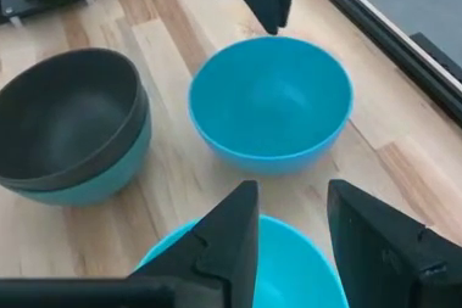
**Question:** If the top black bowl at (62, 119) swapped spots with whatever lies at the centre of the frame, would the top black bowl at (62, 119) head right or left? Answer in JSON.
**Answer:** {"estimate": "right"}

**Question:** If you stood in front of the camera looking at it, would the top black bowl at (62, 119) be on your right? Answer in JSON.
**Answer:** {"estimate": "yes"}

